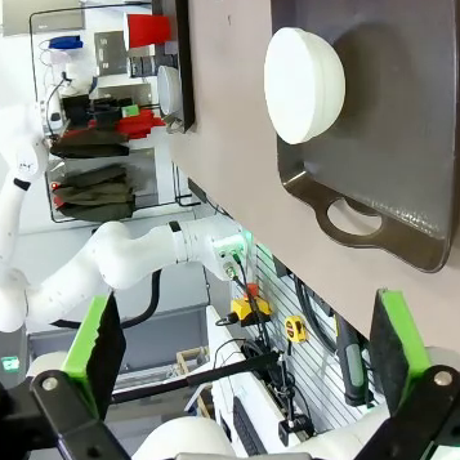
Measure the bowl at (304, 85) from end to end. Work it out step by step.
Real span ≈ 10.1 cm
Edges: (304, 31), (304, 142)
Span in pixels = 142 - 31 = 111 px
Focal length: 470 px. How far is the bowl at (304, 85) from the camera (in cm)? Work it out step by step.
Distance from the camera = focal length * real span / span in pixels = 470 * 10.1 / 111 = 42.8 cm
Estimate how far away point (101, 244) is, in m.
1.13
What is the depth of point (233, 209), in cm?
84.4
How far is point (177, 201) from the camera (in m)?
5.17
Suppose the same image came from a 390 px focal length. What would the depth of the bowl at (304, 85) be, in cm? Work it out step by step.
Distance from the camera = focal length * real span / span in pixels = 390 * 10.1 / 111 = 35.5 cm
